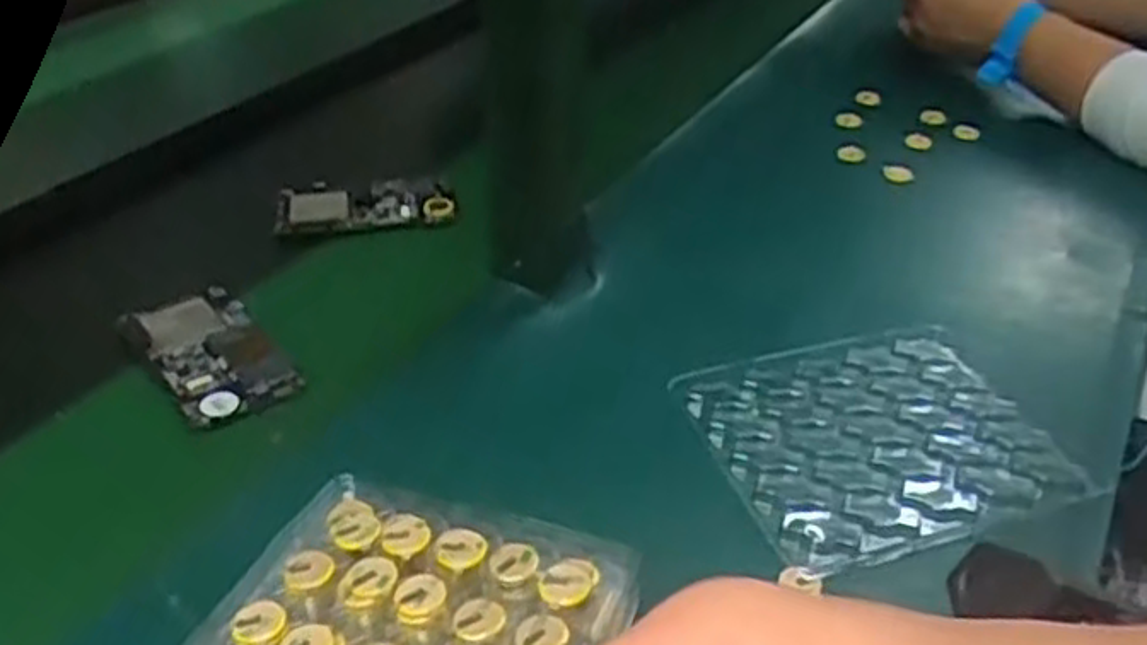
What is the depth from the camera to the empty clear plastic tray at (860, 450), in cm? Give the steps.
Edge pixels: (669, 384), (1100, 492)
Actual size parallel to the image plane ~ 22.4 cm
Apparent size = sqrt((1100 - 669)**2 + (492 - 384)**2) = 444 px
Focal length ~ 1060 px
Distance from the camera = focal length * actual size / apparent size = 1060 * 22.4 / 444 = 53.5 cm
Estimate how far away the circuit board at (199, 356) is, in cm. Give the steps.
Edge pixels: (116, 324), (305, 384)
Actual size parallel to the image plane ~ 11.2 cm
Apparent size = sqrt((305 - 116)**2 + (384 - 324)**2) = 198 px
Distance from the camera = focal length * actual size / apparent size = 1060 * 11.2 / 198 = 60.0 cm
